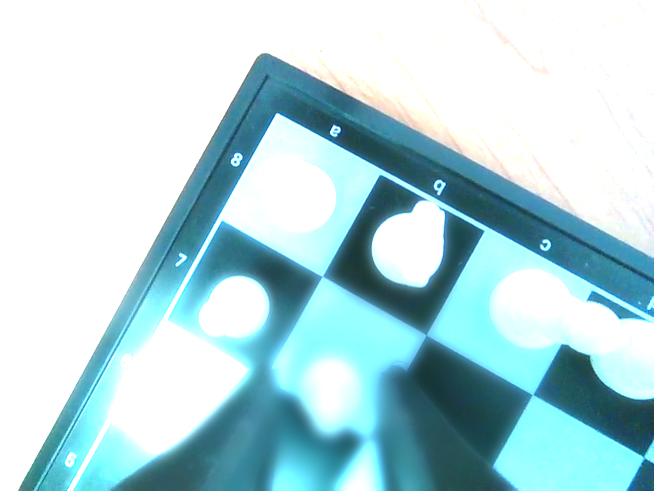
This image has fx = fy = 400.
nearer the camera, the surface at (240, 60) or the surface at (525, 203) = the surface at (525, 203)
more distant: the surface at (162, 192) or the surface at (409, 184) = the surface at (162, 192)
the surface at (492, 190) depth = 105 mm
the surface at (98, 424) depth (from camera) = 110 mm
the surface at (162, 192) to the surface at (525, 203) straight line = 108 mm
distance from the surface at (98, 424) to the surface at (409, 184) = 108 mm
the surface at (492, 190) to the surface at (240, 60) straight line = 87 mm
